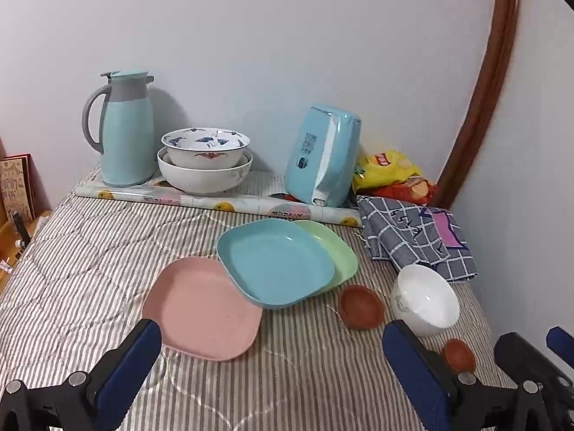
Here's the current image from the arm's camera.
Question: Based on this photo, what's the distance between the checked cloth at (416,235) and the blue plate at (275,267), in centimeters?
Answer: about 31.8 centimeters

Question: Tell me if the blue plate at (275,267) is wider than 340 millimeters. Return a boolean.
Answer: false

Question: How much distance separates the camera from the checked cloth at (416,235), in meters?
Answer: about 0.486 meters

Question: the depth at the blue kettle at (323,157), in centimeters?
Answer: about 47.9 centimeters

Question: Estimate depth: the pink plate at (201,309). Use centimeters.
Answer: about 32.8 centimeters

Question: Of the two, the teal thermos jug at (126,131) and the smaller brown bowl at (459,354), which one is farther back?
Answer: the teal thermos jug

